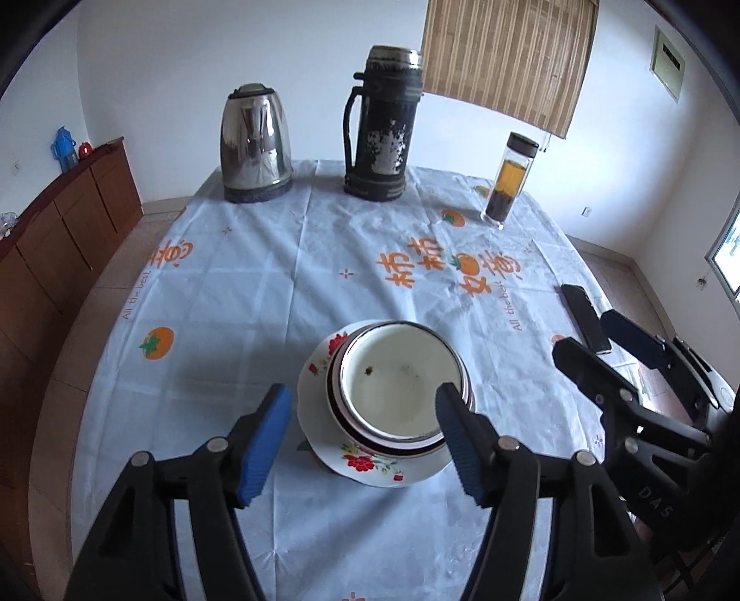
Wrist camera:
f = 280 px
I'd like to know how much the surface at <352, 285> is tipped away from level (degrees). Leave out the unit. 0
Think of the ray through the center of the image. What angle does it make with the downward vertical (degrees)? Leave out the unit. 41
